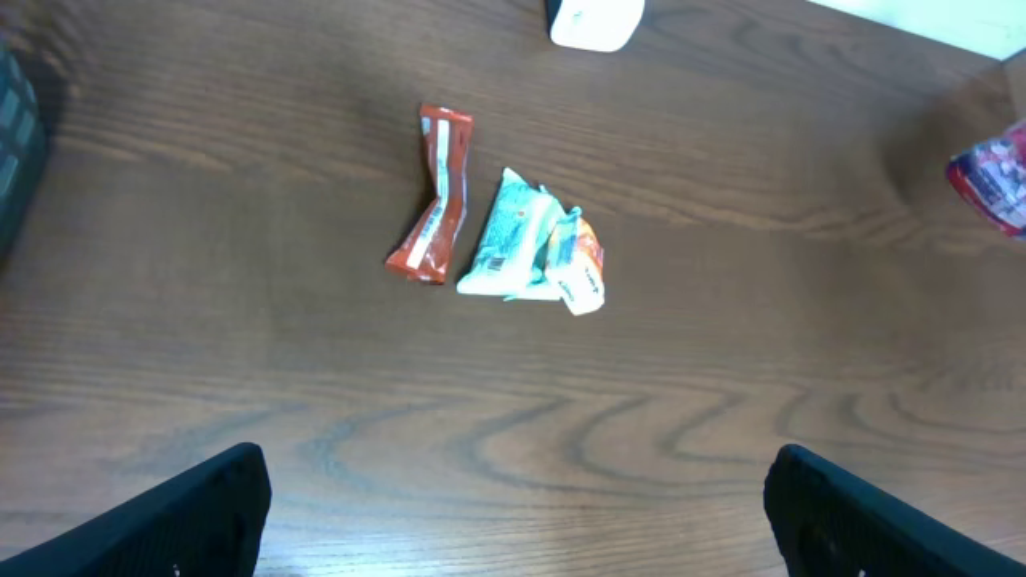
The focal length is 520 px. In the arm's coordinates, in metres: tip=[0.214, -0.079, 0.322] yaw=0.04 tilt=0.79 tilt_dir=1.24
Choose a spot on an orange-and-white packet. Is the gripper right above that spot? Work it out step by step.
Orange-and-white packet: pixel (419, 258)
Where the gripper would land: (364, 442)
Gap right in the image ≈ 0.030 m
Gap up in the image ≈ 0.145 m
Image right, in the arm's axes = (cos(yaw), sin(yaw)) = (cos(0.04), sin(0.04)) = (0.999, 0.040)
Image up, in the arm's axes = (-sin(yaw), cos(yaw)) = (-0.040, 0.999)
Move = gap right · image right + gap up · image up = 0.030 · (0.999, 0.040) + 0.145 · (-0.040, 0.999) = (0.024, 0.146) m
New position = tip + move = (0.214, -0.079) + (0.024, 0.146) = (0.238, 0.067) m
Distance to move = √(0.024² + 0.146²) = 0.148 m
Lined up (within 0.02 m)? 0.148 ≥ 0.02, so no
